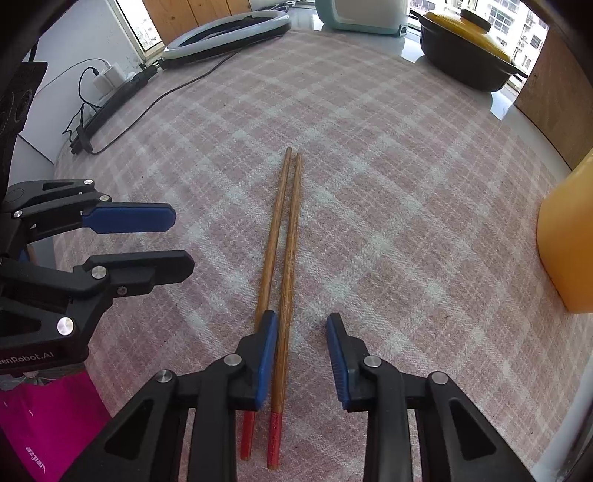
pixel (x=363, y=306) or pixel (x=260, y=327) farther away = pixel (x=363, y=306)
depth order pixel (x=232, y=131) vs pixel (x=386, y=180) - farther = pixel (x=232, y=131)
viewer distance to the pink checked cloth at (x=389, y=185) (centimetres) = 14.8
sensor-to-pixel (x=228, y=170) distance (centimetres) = 16.4
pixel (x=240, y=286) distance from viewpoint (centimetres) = 13.9
